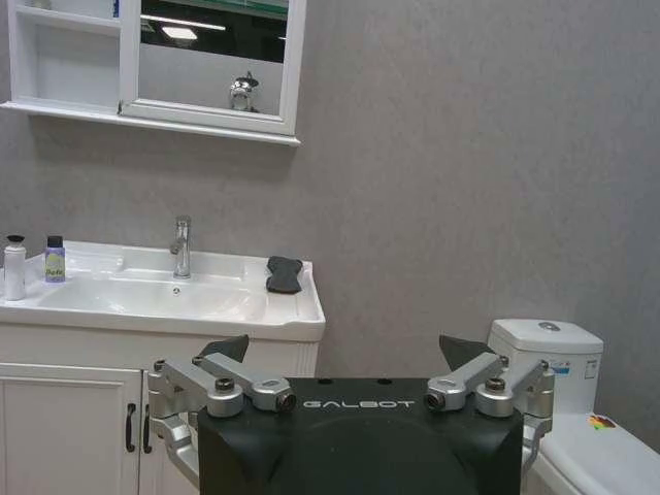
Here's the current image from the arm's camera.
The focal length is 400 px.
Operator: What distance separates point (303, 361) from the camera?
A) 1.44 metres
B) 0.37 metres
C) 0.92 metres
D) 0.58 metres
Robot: C) 0.92 metres
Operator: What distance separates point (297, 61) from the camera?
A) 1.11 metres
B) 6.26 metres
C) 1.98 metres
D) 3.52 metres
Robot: A) 1.11 metres
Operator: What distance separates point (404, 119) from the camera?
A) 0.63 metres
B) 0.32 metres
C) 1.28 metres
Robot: C) 1.28 metres
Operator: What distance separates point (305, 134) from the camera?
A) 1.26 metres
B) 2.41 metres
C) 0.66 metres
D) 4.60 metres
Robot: A) 1.26 metres
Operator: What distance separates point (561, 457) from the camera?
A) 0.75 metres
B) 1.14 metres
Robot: B) 1.14 metres
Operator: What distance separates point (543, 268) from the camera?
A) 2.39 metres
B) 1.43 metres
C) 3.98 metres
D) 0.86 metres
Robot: B) 1.43 metres
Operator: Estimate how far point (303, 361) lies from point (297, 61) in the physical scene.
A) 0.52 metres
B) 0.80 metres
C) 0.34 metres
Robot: B) 0.80 metres
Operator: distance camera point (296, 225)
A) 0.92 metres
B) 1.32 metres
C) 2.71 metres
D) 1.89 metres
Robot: B) 1.32 metres
